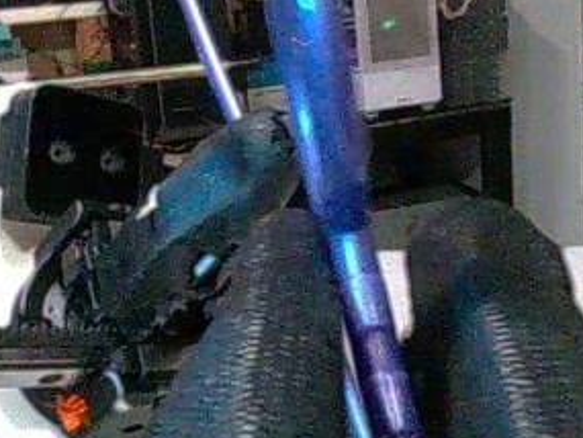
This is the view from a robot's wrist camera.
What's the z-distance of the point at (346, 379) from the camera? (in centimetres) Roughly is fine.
It's 7 centimetres away.
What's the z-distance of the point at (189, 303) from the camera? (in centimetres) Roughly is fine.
It's 20 centimetres away.
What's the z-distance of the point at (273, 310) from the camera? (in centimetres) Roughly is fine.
It's 7 centimetres away.
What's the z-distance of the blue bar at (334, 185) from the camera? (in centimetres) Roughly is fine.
It's 8 centimetres away.
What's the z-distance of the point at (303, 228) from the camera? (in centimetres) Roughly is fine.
It's 9 centimetres away.
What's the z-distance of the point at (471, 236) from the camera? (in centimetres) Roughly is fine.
It's 9 centimetres away.
